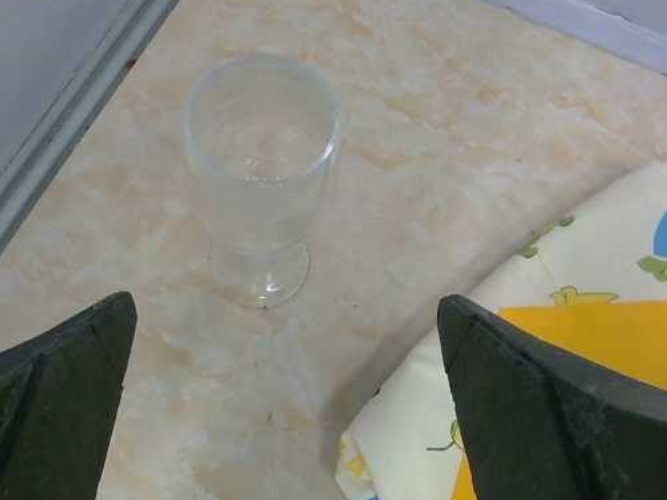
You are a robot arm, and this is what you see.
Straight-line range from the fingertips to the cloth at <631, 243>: 285 mm.
